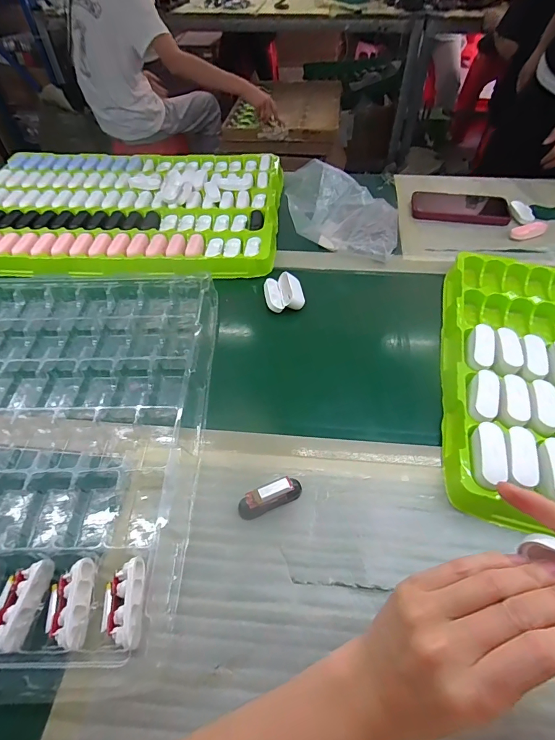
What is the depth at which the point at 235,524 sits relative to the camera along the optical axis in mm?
358

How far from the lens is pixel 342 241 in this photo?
0.63 m

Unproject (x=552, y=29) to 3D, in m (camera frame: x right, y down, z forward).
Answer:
(0.718, -0.891, 1.002)

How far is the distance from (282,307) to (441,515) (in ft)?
1.07

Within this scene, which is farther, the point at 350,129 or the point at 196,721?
the point at 350,129

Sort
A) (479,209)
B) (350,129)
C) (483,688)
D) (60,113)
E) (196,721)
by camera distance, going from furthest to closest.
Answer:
(350,129), (60,113), (479,209), (196,721), (483,688)

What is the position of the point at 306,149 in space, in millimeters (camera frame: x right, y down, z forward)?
(116, -890, 1549)

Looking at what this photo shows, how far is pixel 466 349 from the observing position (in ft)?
1.51

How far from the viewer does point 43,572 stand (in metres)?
0.32

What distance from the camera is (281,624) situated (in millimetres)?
306

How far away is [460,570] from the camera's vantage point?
205 mm

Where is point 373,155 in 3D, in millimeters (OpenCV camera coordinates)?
(537, -1200, 2142)

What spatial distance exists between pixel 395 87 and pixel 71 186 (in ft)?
6.68

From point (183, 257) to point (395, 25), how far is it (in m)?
1.89

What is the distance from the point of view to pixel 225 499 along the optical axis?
37.3cm

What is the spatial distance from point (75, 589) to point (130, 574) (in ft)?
0.14

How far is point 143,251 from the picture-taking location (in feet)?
1.99

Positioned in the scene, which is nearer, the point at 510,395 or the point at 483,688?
the point at 483,688

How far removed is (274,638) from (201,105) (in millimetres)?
2171

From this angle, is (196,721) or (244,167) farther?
(244,167)

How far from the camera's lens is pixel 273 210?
68.5cm

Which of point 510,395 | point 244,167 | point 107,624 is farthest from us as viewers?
point 244,167

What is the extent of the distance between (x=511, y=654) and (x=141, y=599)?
10.19 inches
